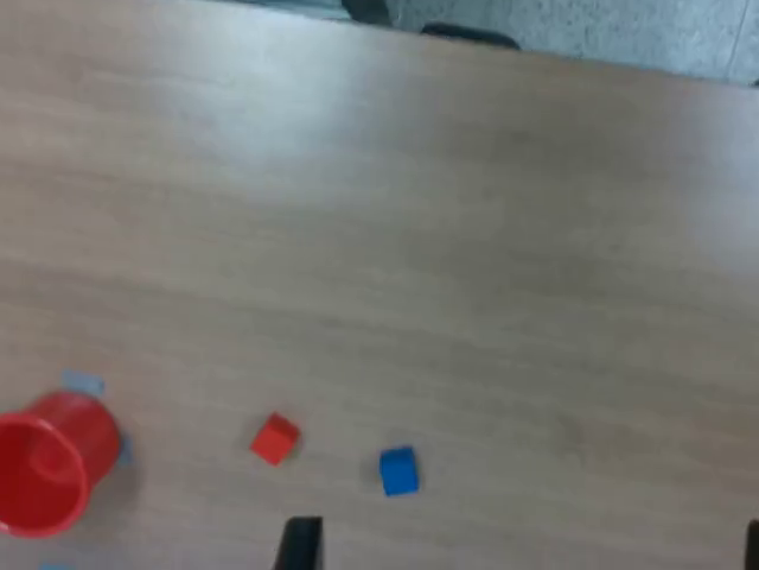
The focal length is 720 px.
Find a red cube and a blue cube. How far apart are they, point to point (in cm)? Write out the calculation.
Red cube: at (278, 436), depth: about 54.0 cm
Blue cube: at (399, 474), depth: about 54.0 cm
Offset in the image plane: about 9.4 cm
Depth offset = 54.0 - 54.0 = 0.0 cm
Straight-line distance = sqrt(offset in the image plane^2 + depth offset^2) = sqrt(9.4^2 + 0.0^2) = 9.4 cm
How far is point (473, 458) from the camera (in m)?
0.560
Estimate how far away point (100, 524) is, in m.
0.595
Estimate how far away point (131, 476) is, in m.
0.584
